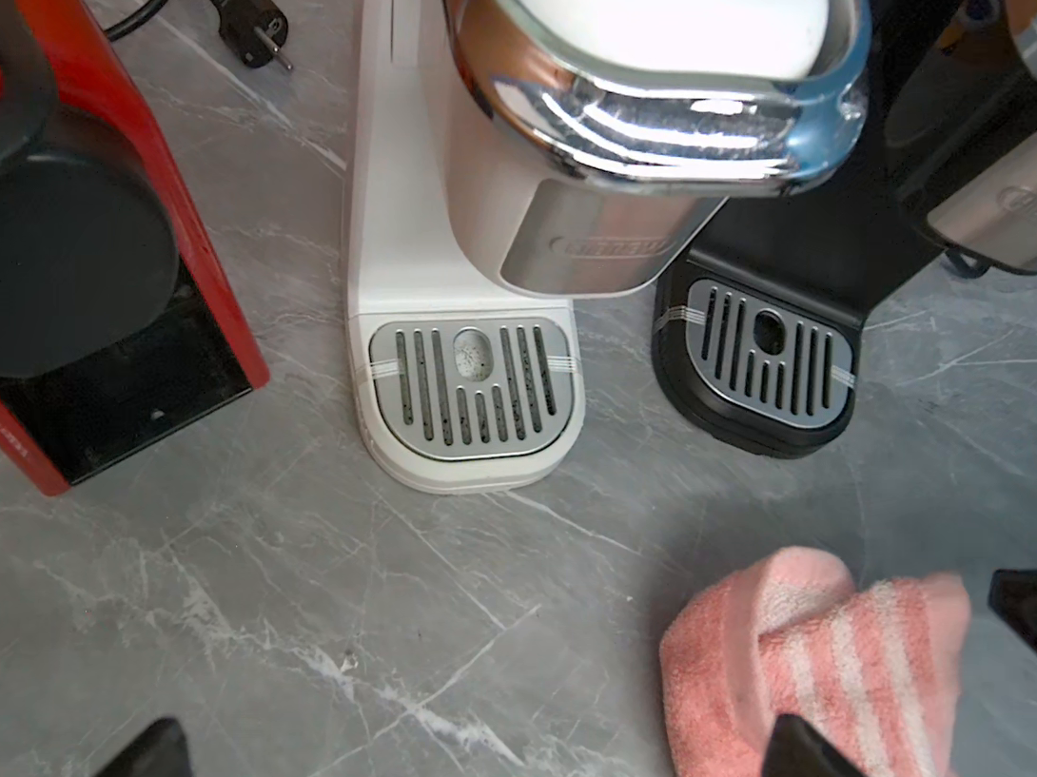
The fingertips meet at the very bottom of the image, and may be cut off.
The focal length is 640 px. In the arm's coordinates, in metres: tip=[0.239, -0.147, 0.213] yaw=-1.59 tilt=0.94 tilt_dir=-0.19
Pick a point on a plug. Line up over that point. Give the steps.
Plug: pixel (257, 29)
Going straight down, the gripper lands at: (375, 732)
Offset right in the image ≈ -0.097 m
Offset up in the image ≈ 0.346 m
Image right, in the arm's axes = (cos(yaw), sin(yaw)) = (cos(-1.59), sin(-1.59)) = (-0.019, -1.000)
Image up, in the arm's axes = (-sin(yaw), cos(yaw)) = (1.000, -0.019)
Move = offset right * image right + offset up * image up = -0.097 * (-0.019, -1.000) + 0.346 * (1.000, -0.019) = (0.348, 0.090) m
Target = tip + move = (0.239, -0.147) + (0.348, 0.090) = (0.587, -0.057) m
Length of the move = sqrt(0.348^2 + 0.090^2) = 0.359 m
Already lined up (within 0.02 m)? 0.359 >= 0.02, so no
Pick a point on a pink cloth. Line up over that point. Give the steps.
Pink cloth: pixel (777, 643)
Going straight down, the gripper lands at: (375, 732)
Offset right in the image ≈ 0.151 m
Offset up in the image ≈ 0.030 m
Image right, in the arm's axes = (cos(yaw), sin(yaw)) = (cos(-1.59), sin(-1.59)) = (-0.019, -1.000)
Image up, in the arm's axes = (-sin(yaw), cos(yaw)) = (1.000, -0.019)
Move = offset right * image right + offset up * image up = 0.151 * (-0.019, -1.000) + 0.030 * (1.000, -0.019) = (0.027, -0.152) m
Target = tip + move = (0.239, -0.147) + (0.027, -0.152) = (0.266, -0.299) m
Length of the move = sqrt(0.027^2 + (-0.152)^2) = 0.154 m
Already lined up (within 0.02 m)? 0.154 >= 0.02, so no
